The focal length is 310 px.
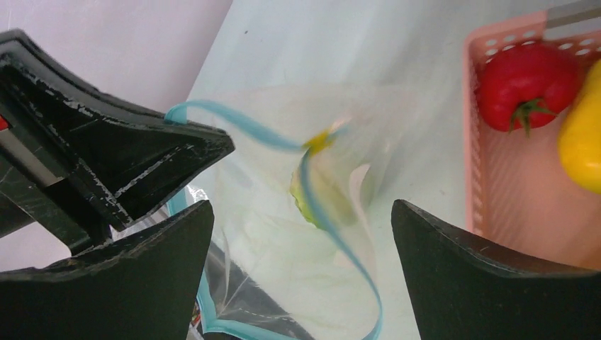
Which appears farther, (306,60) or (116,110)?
(306,60)

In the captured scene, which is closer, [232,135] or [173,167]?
[173,167]

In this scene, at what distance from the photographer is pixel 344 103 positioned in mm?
445

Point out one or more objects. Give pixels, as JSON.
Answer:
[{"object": "bag", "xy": [312, 202]}]

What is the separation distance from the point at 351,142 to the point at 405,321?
23.1 centimetres

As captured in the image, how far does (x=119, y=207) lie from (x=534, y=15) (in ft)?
1.184

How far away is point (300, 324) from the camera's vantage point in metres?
0.410

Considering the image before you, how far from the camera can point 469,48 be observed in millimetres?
289

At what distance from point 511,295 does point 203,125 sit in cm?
18.0

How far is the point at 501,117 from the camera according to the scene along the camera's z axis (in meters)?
0.286

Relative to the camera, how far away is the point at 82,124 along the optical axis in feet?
0.469

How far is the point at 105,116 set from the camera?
145 mm

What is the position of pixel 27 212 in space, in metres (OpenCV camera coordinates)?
(-0.120, 0.018, 0.131)

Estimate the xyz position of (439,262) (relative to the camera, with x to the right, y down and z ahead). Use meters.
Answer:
(0.044, 0.029, 0.098)

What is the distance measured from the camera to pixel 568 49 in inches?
10.69

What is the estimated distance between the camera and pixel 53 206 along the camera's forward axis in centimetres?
13.6

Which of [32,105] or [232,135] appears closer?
[32,105]

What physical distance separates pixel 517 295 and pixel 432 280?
4.2 centimetres
